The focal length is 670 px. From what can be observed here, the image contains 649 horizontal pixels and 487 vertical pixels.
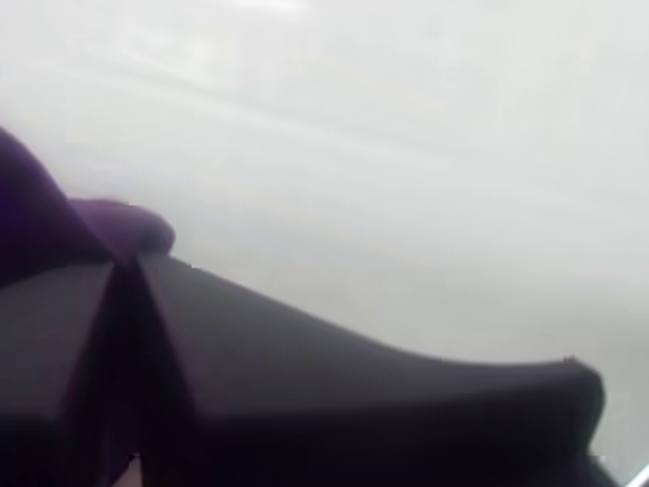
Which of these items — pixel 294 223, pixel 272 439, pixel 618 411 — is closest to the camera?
pixel 272 439

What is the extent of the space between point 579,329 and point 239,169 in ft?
1.422

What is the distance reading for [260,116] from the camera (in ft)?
2.047

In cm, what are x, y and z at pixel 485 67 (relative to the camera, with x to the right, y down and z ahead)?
(14.9, -14.8, 57.7)

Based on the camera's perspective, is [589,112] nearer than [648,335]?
Yes

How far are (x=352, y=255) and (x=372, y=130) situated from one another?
0.145 m

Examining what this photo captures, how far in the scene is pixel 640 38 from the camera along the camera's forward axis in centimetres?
54.6

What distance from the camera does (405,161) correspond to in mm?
638

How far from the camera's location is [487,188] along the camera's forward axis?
2.125 feet

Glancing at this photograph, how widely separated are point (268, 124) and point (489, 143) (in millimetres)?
212

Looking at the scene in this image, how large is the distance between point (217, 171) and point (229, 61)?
11.9 centimetres

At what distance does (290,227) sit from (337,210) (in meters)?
0.054

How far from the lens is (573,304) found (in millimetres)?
721

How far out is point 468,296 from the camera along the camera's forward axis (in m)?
0.725

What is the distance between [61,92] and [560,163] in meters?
0.502

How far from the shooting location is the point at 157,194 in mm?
687

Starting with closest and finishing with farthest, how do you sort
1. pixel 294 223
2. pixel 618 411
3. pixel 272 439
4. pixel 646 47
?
pixel 272 439
pixel 646 47
pixel 294 223
pixel 618 411

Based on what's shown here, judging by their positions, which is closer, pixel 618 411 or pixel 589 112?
pixel 589 112

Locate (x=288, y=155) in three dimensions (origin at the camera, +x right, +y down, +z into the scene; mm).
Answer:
(-35, -85, 645)

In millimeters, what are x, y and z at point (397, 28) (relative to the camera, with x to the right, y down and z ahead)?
(69, -181, 563)

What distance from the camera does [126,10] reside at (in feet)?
1.873

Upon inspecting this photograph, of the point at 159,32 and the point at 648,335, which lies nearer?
the point at 159,32

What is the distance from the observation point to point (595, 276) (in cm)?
69.8
